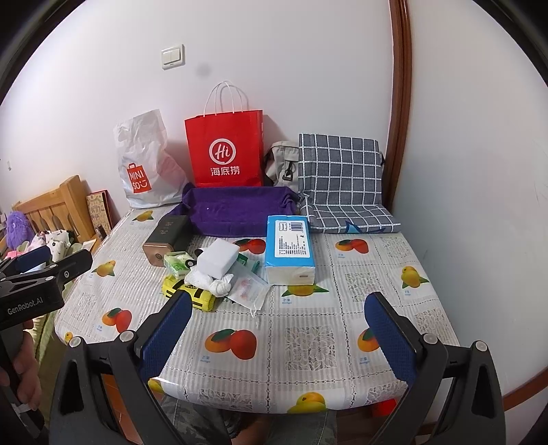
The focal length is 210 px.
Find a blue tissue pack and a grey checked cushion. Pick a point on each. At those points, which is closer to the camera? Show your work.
Blue tissue pack: pixel (290, 265), depth: about 36.4 cm
Grey checked cushion: pixel (339, 170), depth: about 58.7 cm
Comparison: 36.4 < 58.7
Closer: blue tissue pack
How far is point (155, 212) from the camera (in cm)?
61.6
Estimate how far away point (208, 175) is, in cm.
64.9
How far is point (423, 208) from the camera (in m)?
0.58
